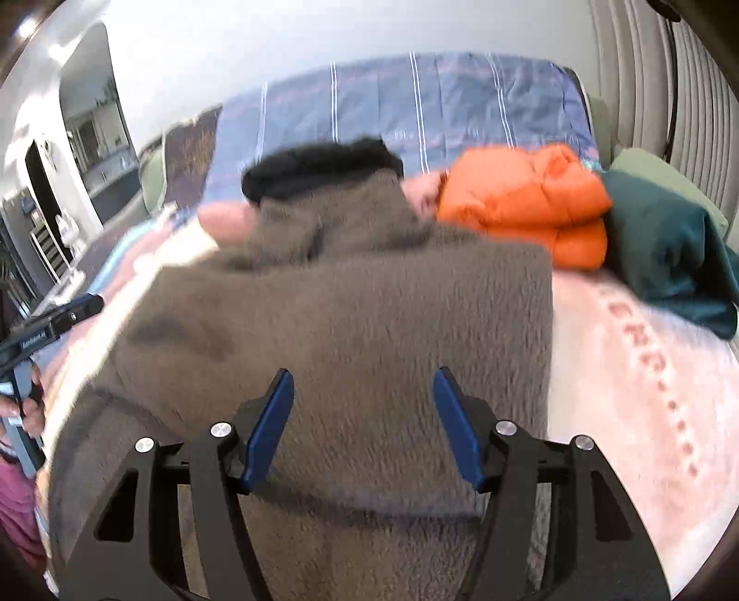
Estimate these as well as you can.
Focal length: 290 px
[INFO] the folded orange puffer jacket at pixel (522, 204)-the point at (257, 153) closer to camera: The folded orange puffer jacket at pixel (522, 204)
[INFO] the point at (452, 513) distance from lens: 4.5 inches
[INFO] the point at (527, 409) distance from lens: 5.6 inches
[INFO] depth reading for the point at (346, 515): 4.8 inches
